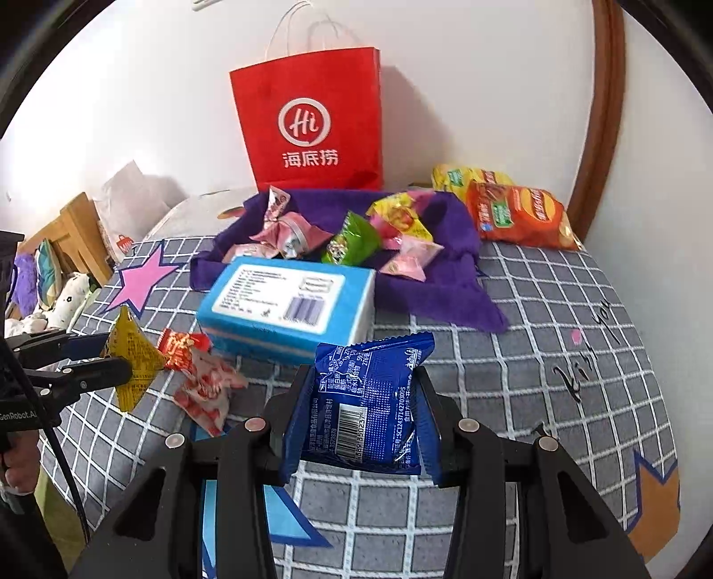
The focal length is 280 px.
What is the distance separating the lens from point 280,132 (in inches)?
14.34

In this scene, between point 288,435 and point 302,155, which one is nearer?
point 288,435

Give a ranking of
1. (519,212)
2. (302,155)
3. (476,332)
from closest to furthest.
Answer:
(476,332) → (519,212) → (302,155)

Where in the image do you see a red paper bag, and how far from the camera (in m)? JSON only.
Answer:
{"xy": [312, 125], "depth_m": 0.352}

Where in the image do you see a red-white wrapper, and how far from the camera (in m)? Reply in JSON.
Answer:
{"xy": [205, 392], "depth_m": 0.210}

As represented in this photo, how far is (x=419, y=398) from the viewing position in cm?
9.7

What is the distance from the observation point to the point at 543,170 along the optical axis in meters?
0.459

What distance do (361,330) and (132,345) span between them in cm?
17.9

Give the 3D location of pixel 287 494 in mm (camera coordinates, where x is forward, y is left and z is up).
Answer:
(166, 57, -145)

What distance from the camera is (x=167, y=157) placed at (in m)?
0.490

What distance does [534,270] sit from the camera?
0.324m

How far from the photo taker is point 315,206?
0.429m

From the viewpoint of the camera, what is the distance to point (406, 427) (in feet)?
0.313

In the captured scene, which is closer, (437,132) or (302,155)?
(302,155)

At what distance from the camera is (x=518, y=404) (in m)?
0.205

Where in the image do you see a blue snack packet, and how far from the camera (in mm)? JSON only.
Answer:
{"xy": [370, 410], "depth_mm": 98}

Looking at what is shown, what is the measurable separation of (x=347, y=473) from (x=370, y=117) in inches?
17.18

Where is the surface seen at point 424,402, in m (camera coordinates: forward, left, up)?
(0.092, -0.022, -0.035)

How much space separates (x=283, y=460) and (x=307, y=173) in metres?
0.448

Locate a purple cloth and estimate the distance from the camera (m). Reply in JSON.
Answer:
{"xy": [446, 285], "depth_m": 0.264}

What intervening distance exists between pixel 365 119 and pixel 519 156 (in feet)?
1.144
